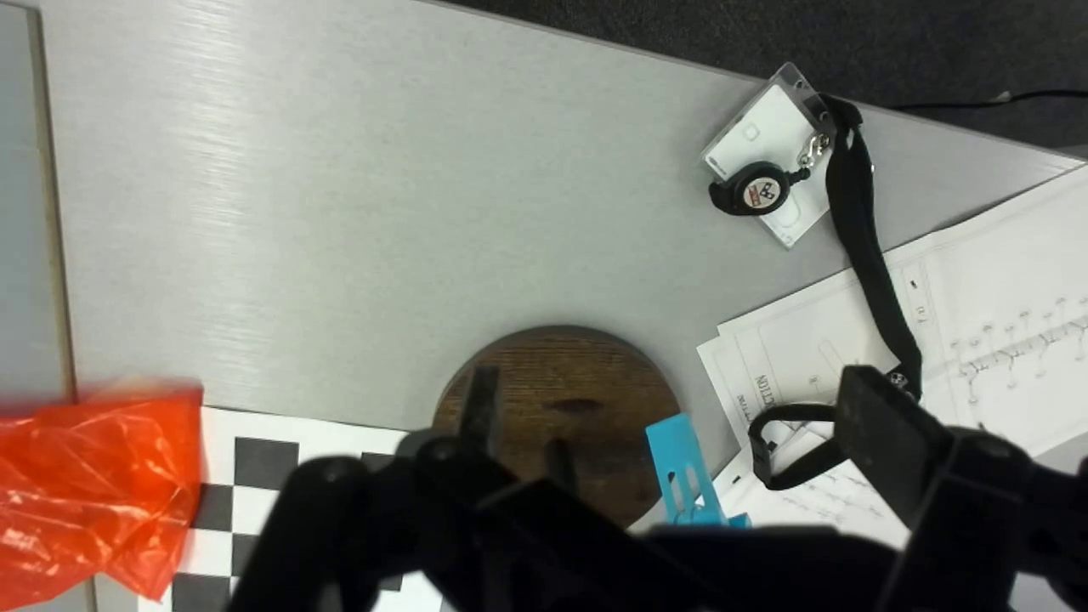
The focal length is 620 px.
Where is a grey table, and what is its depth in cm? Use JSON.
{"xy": [339, 212], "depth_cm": 35.6}
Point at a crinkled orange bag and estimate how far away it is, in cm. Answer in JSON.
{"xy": [107, 494], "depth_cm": 39.1}
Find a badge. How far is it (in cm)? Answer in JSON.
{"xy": [756, 128], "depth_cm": 33.8}
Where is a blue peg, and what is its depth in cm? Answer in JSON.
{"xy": [680, 450], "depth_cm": 29.0}
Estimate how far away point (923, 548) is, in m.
0.082
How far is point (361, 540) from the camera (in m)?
0.106
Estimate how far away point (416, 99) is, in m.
0.337
